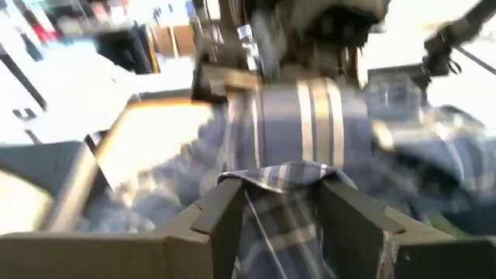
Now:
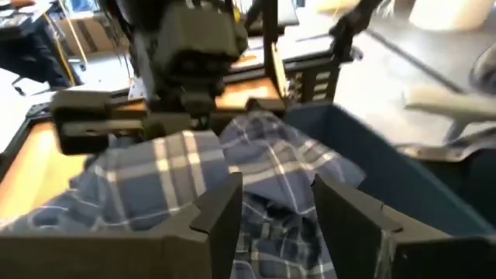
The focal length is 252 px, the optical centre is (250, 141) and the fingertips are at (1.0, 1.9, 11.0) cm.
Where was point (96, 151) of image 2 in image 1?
[218, 102]
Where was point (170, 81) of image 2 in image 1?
[302, 45]
